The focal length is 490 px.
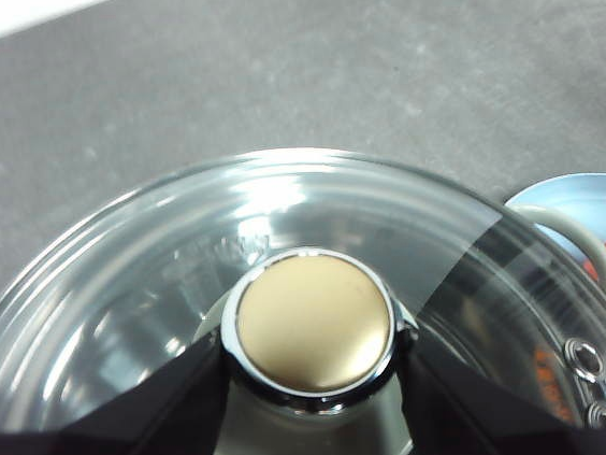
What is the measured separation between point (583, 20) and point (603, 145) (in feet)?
0.61

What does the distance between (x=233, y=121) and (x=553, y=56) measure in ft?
1.07

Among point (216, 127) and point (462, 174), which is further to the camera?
point (216, 127)

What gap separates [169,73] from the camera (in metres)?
0.50

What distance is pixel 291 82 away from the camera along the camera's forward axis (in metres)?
0.48

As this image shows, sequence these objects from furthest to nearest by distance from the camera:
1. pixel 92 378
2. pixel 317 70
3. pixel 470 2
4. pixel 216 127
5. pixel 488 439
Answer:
pixel 470 2, pixel 317 70, pixel 216 127, pixel 92 378, pixel 488 439

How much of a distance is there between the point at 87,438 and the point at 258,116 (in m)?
0.41

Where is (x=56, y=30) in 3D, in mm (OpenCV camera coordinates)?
(-272, -217, 553)

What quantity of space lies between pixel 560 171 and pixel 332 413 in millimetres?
379

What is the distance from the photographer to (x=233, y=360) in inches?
4.28

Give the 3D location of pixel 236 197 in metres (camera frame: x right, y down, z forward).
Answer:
(-0.033, -0.015, 0.244)

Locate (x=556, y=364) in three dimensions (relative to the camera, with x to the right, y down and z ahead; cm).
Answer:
(10.1, 5.5, 19.3)

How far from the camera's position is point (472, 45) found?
0.51m

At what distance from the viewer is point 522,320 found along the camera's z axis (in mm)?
208

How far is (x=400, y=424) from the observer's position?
0.408 ft

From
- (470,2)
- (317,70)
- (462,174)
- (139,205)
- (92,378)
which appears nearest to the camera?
(92,378)

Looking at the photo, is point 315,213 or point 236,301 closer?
point 236,301

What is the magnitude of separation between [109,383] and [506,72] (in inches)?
17.52

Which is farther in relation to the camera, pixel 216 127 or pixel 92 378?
pixel 216 127

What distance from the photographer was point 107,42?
53.4cm

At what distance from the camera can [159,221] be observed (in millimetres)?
234

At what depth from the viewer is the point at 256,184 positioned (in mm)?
246

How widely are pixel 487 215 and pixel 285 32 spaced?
1.240 feet
